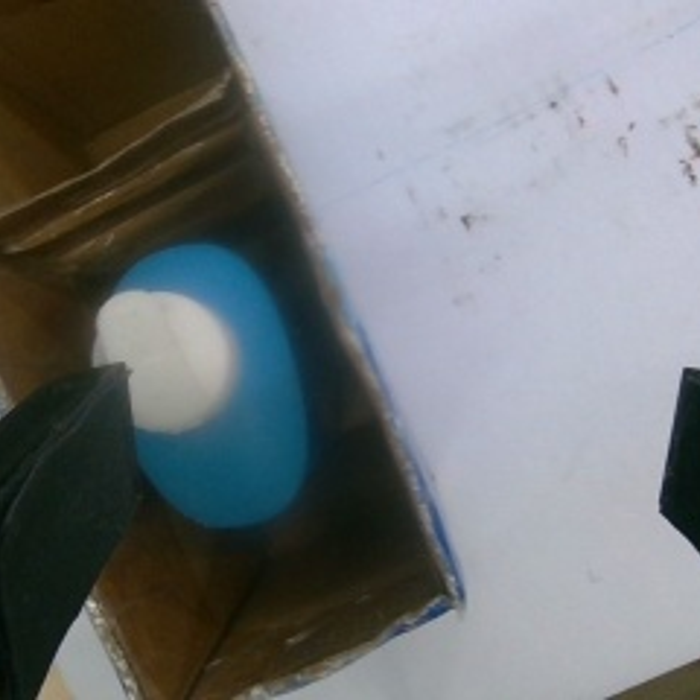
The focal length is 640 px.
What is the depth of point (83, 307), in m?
0.246
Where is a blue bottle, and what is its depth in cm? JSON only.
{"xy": [228, 424], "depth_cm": 15.9}
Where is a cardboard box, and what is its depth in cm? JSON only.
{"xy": [374, 482], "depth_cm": 32.6}
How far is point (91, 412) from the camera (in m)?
0.082
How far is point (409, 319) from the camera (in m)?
0.336
